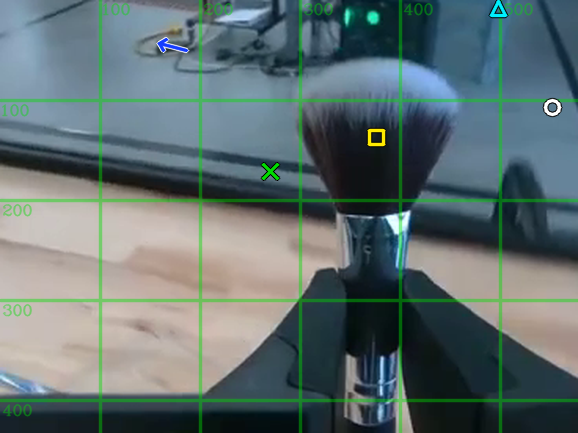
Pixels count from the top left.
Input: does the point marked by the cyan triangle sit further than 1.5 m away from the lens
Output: Yes
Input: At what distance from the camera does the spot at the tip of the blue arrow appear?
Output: 3.38 m
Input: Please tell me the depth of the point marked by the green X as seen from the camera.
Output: 2.19 m
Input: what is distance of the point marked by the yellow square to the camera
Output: 0.08 m
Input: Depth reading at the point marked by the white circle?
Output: 2.59 m
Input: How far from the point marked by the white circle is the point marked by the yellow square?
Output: 2.91 m
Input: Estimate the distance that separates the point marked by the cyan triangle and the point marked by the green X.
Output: 1.70 m
